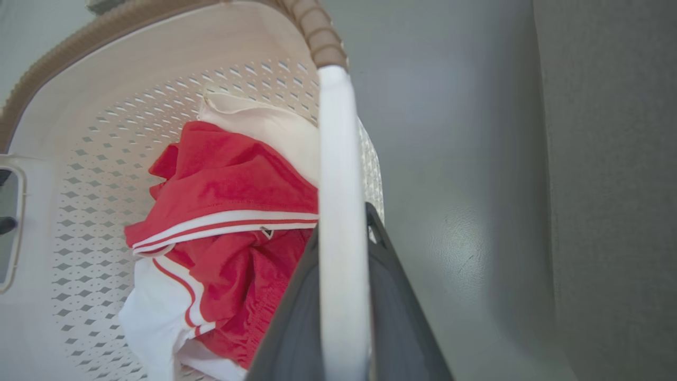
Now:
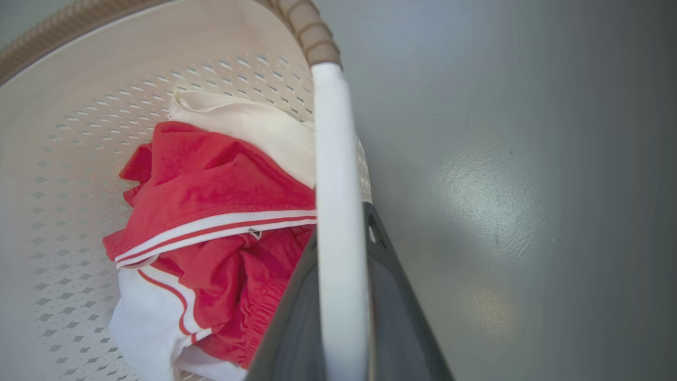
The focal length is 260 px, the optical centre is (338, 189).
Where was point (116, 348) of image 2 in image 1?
hidden
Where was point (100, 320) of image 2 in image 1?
hidden
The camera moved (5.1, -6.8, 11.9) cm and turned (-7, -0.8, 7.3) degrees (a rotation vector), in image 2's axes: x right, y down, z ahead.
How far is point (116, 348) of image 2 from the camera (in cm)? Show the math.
In image 1: hidden, so can't triangulate
Estimated depth ~ 19.3 cm
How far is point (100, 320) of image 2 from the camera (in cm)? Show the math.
In image 1: hidden, so can't triangulate
Estimated depth ~ 19.8 cm
